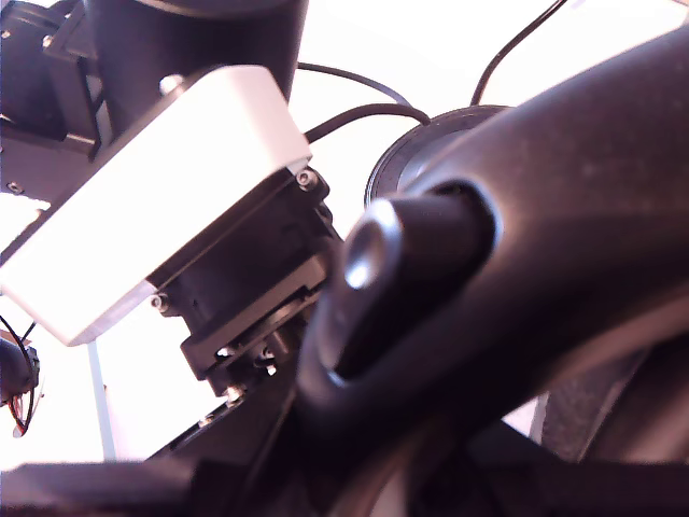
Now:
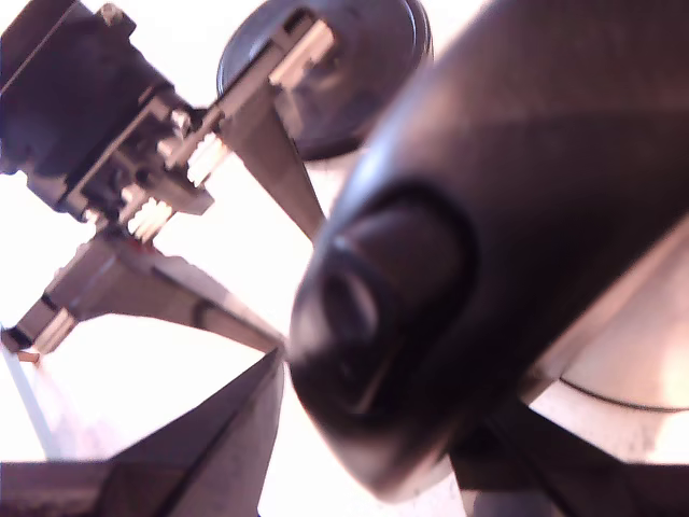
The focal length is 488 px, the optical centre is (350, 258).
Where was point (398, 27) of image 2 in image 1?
hidden
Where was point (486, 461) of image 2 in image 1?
on the gripper
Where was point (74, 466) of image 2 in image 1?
on the gripper
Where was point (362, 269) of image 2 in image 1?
moved
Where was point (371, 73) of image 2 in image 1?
hidden
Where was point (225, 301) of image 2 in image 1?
hidden
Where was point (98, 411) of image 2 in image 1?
hidden
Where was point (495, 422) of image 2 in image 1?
on the gripper
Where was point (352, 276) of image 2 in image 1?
moved
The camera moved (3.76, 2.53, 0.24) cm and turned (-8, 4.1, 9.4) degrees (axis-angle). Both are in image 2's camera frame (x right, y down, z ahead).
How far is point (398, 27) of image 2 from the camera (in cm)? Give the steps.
Match in image 1: hidden, so can't triangulate
Depth by eye ≈ 31.3 cm
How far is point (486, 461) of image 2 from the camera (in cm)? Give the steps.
Match in image 1: it moves with the camera, so can't triangulate
Depth by eye ≈ 9.5 cm
